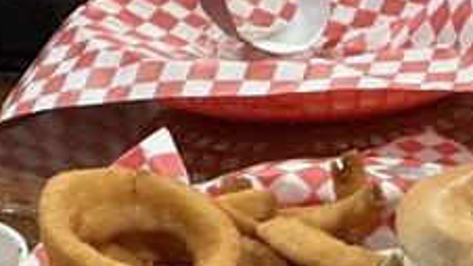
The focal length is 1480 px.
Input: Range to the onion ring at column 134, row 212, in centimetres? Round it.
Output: Maybe 52 centimetres.
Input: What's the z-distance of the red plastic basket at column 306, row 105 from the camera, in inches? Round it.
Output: Looks like 28 inches.
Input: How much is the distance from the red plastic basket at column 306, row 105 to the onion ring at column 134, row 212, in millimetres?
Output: Straight line: 199 millimetres.
